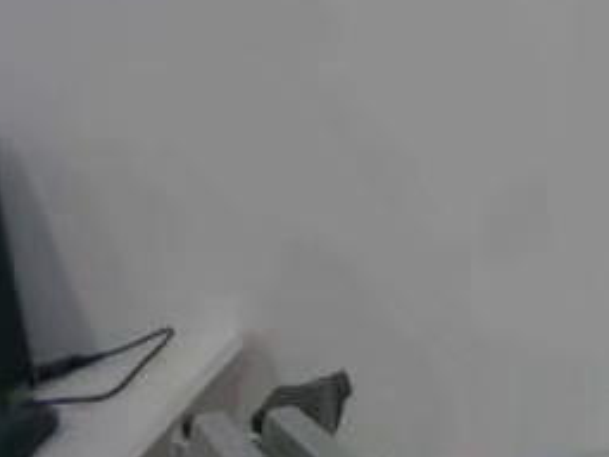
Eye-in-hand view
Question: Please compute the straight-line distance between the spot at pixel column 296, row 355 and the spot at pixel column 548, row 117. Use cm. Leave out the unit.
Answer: 33.2

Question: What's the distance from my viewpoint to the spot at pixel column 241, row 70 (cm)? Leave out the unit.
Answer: 72.8

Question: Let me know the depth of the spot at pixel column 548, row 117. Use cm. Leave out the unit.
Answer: 64.5

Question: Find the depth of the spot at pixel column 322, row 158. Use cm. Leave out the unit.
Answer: 72.3

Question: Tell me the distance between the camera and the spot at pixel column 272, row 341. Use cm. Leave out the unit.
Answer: 78.3

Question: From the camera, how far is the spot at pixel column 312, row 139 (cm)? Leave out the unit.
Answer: 72.1

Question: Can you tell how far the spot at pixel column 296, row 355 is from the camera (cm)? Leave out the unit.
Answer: 77.9

